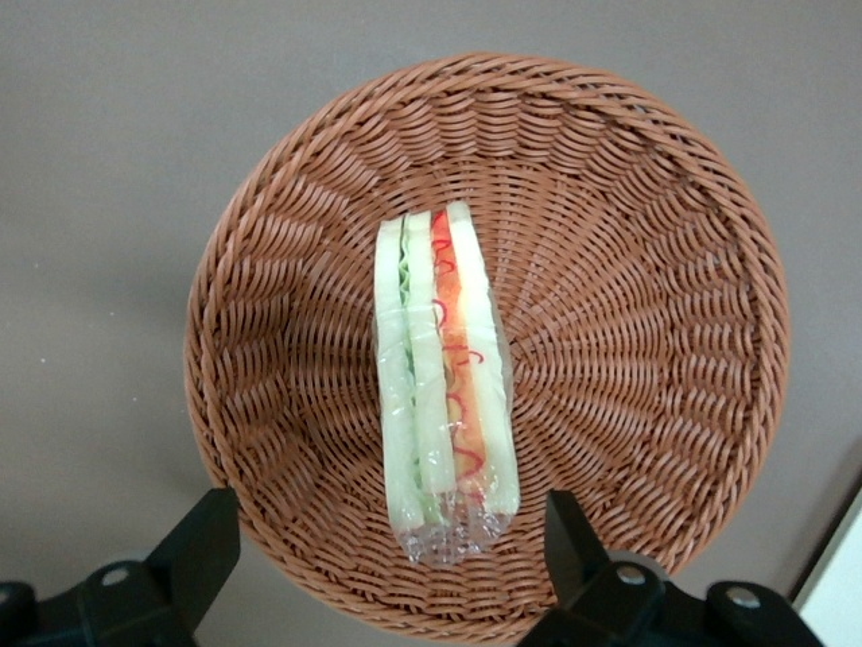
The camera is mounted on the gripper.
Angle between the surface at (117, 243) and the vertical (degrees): 90°
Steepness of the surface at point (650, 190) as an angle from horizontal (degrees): 66°
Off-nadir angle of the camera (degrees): 10°
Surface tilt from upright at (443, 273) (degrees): 47°
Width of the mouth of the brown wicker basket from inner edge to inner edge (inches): 10.6 in
